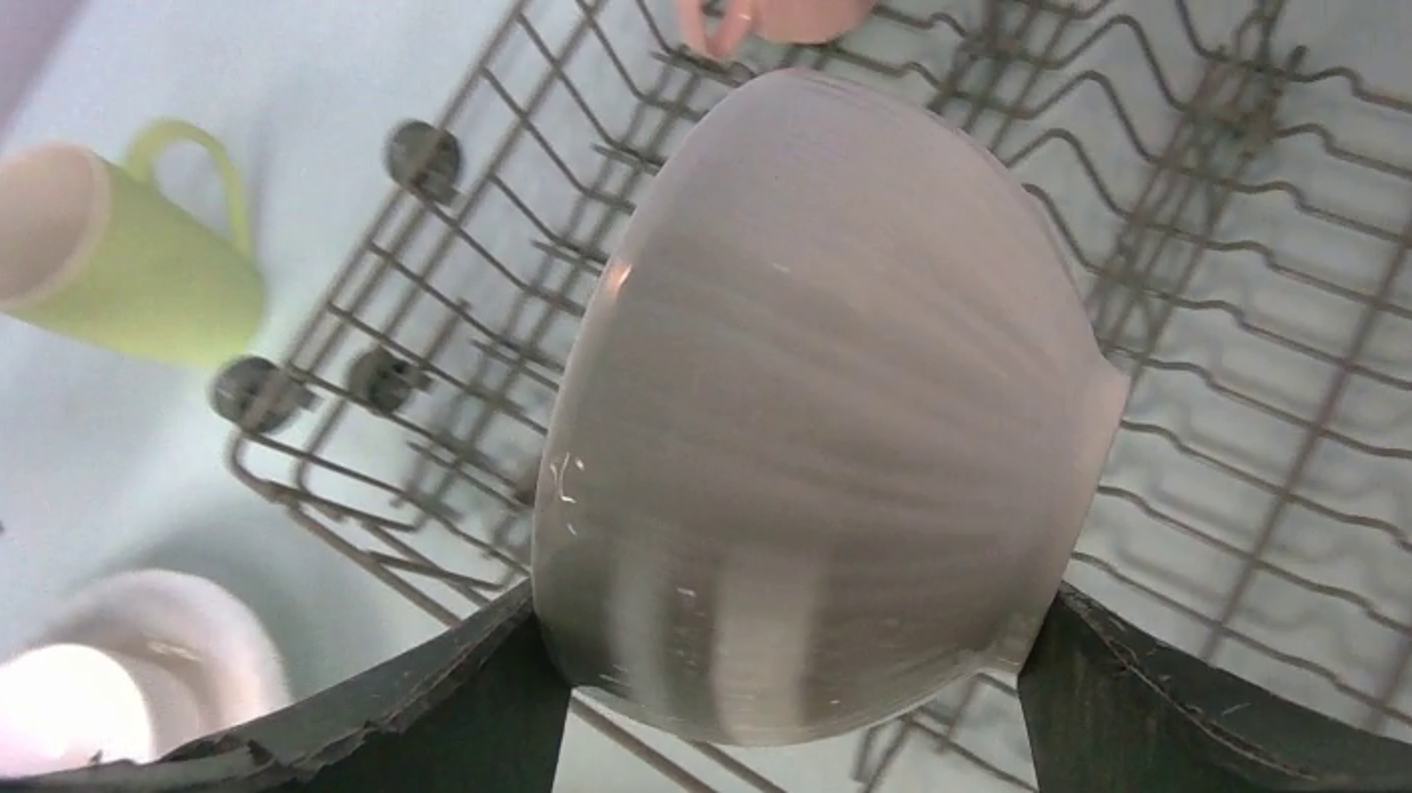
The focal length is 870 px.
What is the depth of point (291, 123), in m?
0.491
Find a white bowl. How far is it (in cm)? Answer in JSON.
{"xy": [824, 401], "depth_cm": 10.5}
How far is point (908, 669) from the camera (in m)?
0.122
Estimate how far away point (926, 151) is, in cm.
11.2
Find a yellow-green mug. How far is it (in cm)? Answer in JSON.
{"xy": [111, 249], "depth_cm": 36.9}
